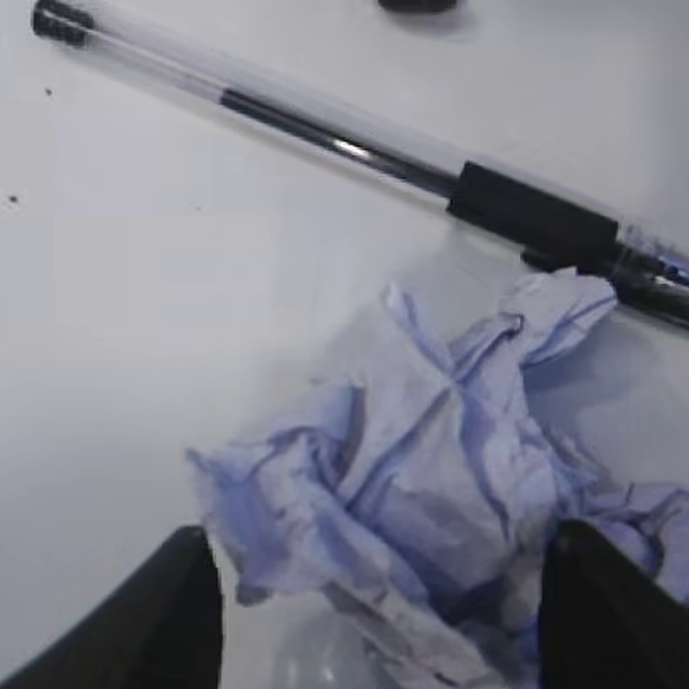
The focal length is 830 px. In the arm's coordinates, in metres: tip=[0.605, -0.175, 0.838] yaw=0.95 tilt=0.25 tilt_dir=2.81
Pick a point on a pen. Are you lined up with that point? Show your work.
Pen: at (412, 169)
Where the gripper would land: (374, 547)
Gap right in the picture ≈ 0.005 m
Gap up in the picture ≈ 0.056 m
Picture right, in the arm's axes = (cos(yaw), sin(yaw)) = (cos(0.95), sin(0.95)) = (0.582, 0.813)
Picture up, in the arm's axes = (-sin(yaw), cos(yaw)) = (-0.813, 0.582)
Move = gap right × picture right + gap up × picture up = 0.005 × (0.582, 0.813) + 0.056 × (-0.813, 0.582) = (-0.043, 0.037) m
Goal = tip + move = (0.605, -0.175) + (-0.043, 0.037) = (0.562, -0.138) m
Length of the move = √((-0.043)² + 0.037²) = 0.057 m
Lined up (within 0.02 m)? 0.057 ≥ 0.02, so no
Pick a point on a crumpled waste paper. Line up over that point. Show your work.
Crumpled waste paper: at (455, 509)
Where the gripper would land: (374, 547)
Gap right in the picture ≈ 0.011 m
Gap up in the picture ≈ 0.008 m
Picture right, in the arm's axes = (cos(yaw), sin(yaw)) = (cos(0.95), sin(0.95)) = (0.582, 0.813)
Picture up, in the arm's axes = (-sin(yaw), cos(yaw)) = (-0.813, 0.582)
Move = gap right × picture right + gap up × picture up = 0.011 × (0.582, 0.813) + 0.008 × (-0.813, 0.582) = (0.000, 0.014) m
Goal = tip + move = (0.605, -0.175) + (0.000, 0.014) = (0.605, -0.161) m
Length of the move = √(0.000² + 0.014²) = 0.014 m
Lined up before the move (within 0.02 m)? 0.014 < 0.02, so yes
